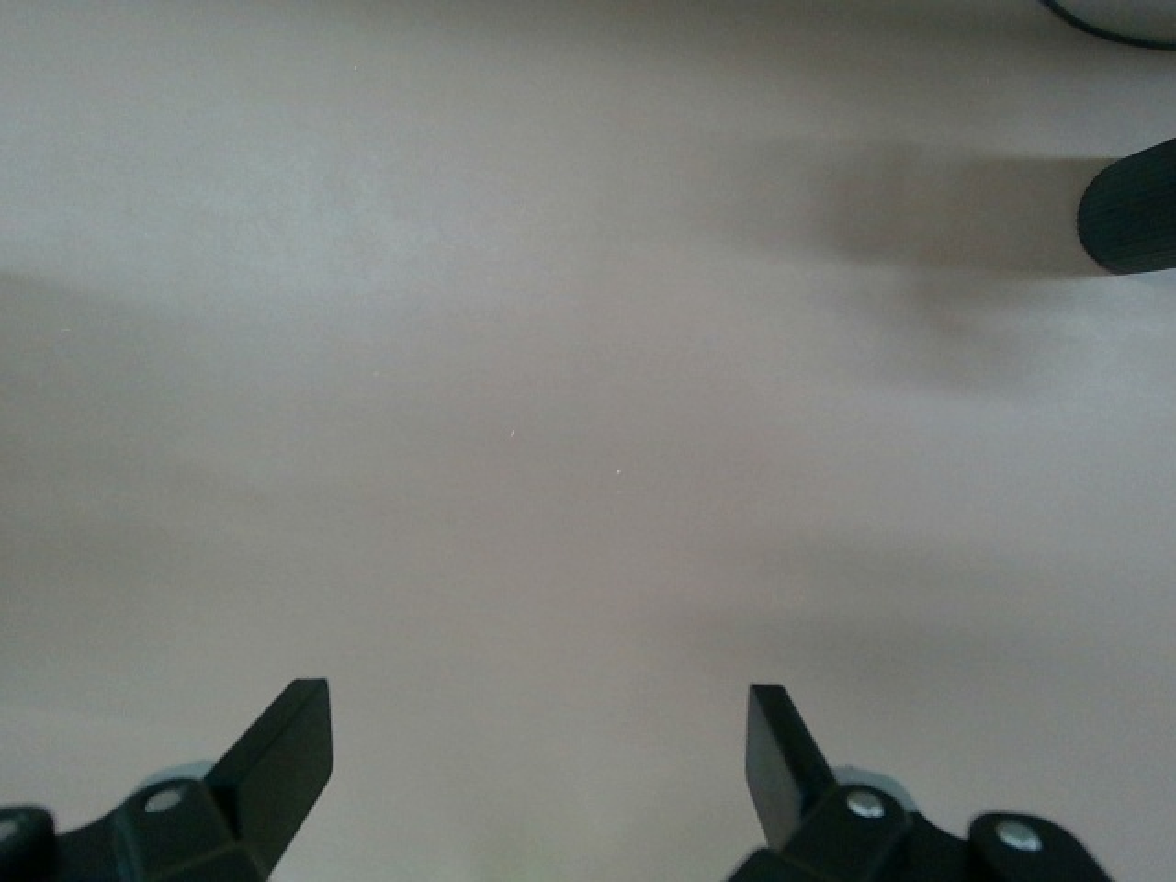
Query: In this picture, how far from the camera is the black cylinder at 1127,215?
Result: around 512 millimetres
